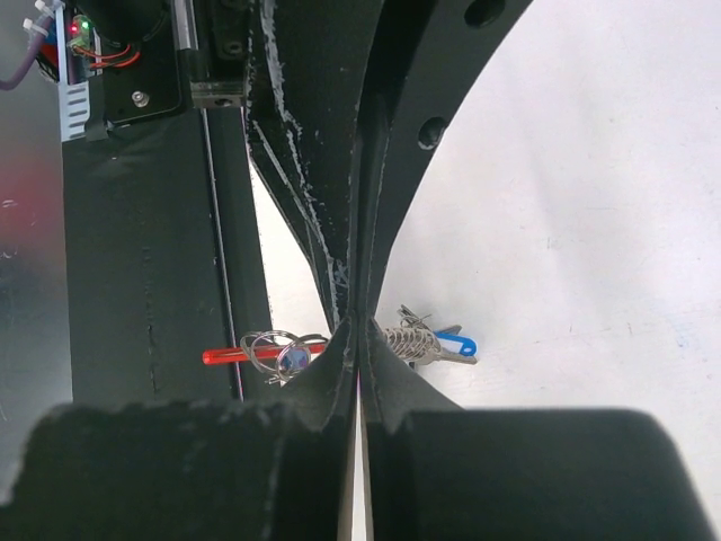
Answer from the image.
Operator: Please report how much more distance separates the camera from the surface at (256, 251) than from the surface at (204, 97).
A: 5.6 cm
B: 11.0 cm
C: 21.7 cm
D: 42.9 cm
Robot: C
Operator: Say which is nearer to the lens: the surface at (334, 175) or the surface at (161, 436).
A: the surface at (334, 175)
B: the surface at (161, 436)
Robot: B
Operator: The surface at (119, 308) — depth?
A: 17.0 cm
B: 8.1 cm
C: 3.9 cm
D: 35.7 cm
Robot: D
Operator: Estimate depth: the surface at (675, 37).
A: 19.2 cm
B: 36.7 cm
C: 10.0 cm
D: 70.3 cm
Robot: B
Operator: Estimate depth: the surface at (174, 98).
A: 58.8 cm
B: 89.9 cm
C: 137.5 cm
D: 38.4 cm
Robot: D
